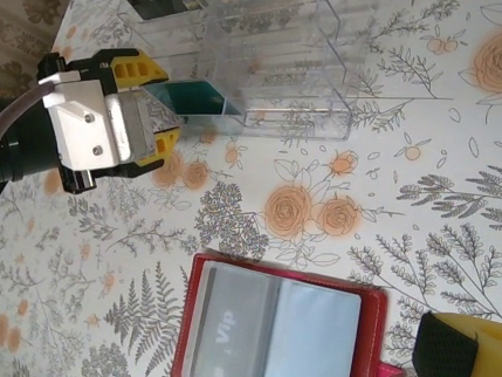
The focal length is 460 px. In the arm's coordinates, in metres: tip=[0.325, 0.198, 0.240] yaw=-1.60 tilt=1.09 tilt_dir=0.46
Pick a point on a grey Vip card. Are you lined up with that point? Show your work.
Grey Vip card: pixel (232, 334)
Spot straight below the gripper: (470, 364)
Gap right in the picture ~ -0.150 m
Gap up in the picture ~ 0.027 m
Picture right, in the arm's axes = (cos(yaw), sin(yaw)) = (cos(-1.60), sin(-1.60)) = (-0.029, -1.000)
Picture up, in the arm's axes = (-sin(yaw), cos(yaw)) = (1.000, -0.029)
Move = gap right * picture right + gap up * picture up = -0.150 * (-0.029, -1.000) + 0.027 * (1.000, -0.029) = (0.031, 0.149) m
New position = tip + move = (0.325, 0.198) + (0.031, 0.149) = (0.356, 0.347) m
Length of the move = sqrt(0.031**2 + 0.149**2) = 0.152 m
Lined up (within 0.02 m)? 0.152 >= 0.02, so no
